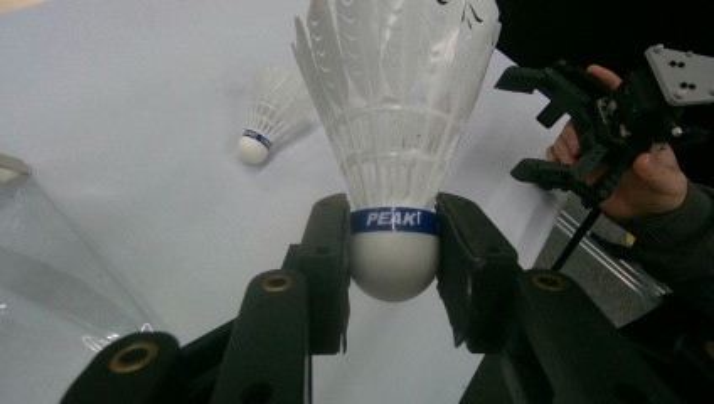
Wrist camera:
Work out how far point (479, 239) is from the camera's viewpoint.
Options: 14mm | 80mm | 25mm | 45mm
80mm
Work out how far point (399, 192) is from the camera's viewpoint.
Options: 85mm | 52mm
85mm
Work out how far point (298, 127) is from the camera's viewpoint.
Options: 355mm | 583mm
355mm
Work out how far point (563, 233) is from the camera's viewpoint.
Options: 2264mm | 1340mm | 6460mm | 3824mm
1340mm
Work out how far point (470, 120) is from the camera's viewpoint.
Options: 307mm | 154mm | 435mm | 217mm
435mm
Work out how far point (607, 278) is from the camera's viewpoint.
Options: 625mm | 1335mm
1335mm
